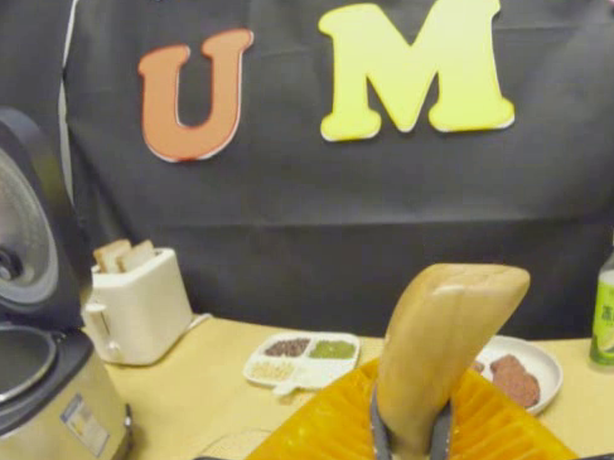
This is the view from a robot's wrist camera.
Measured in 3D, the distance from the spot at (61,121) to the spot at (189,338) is 77.1 centimeters.
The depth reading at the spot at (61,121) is 95.3 centimeters.
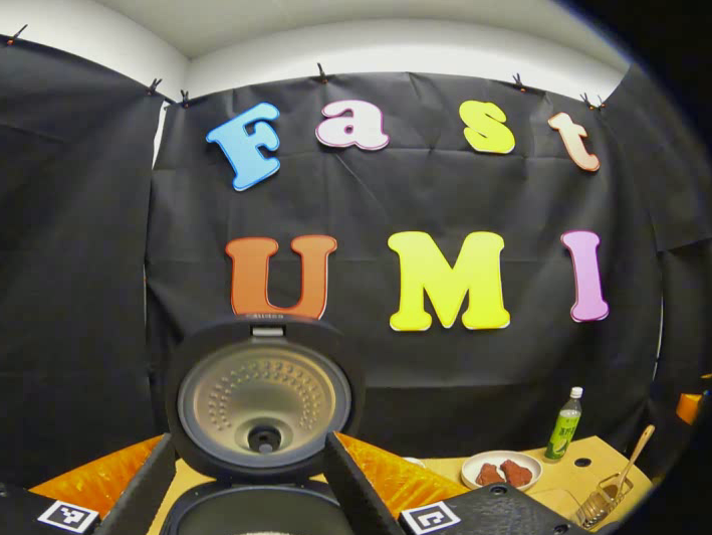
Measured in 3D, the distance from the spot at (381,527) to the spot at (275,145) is 108.9 centimeters.
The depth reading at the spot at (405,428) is 72.5 centimeters.
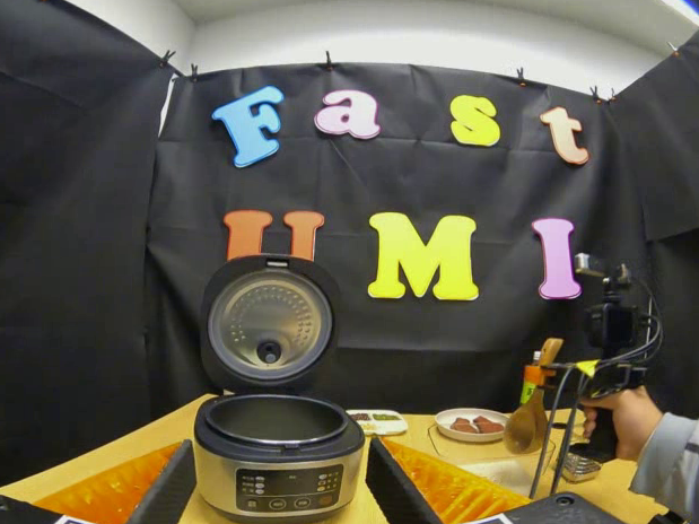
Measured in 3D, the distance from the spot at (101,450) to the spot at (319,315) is 48.0 centimeters.
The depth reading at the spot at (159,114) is 112.0 centimeters.
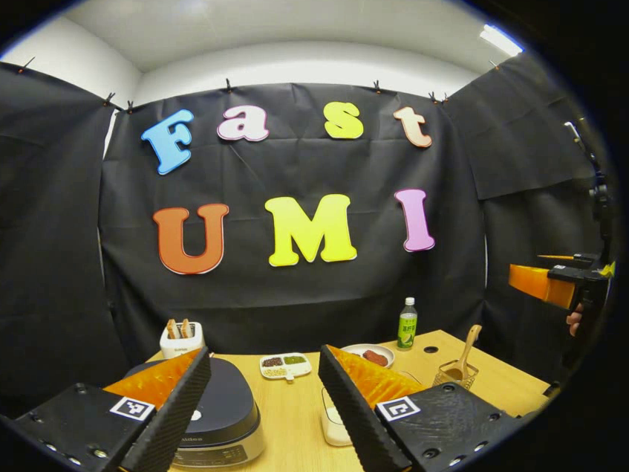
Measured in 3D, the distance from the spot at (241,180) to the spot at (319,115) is 51.4 centimeters.
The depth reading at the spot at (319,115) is 97.5 centimeters.
